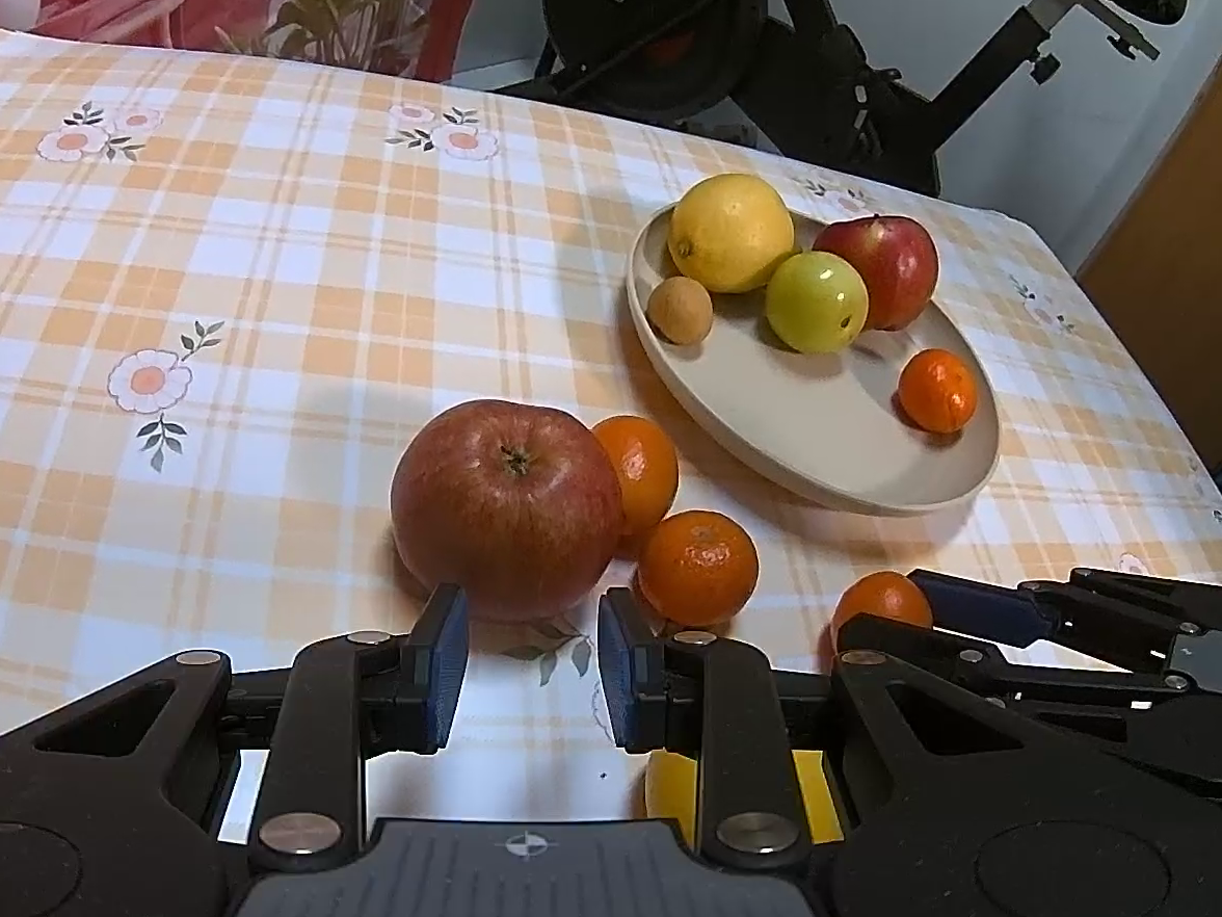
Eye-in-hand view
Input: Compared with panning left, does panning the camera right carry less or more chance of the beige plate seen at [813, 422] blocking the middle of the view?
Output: more
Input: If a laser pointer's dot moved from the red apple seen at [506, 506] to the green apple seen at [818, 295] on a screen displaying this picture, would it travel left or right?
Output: right
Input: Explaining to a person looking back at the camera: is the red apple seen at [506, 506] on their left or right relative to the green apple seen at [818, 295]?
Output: right
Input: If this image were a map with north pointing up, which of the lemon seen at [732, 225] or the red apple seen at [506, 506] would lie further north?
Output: the lemon
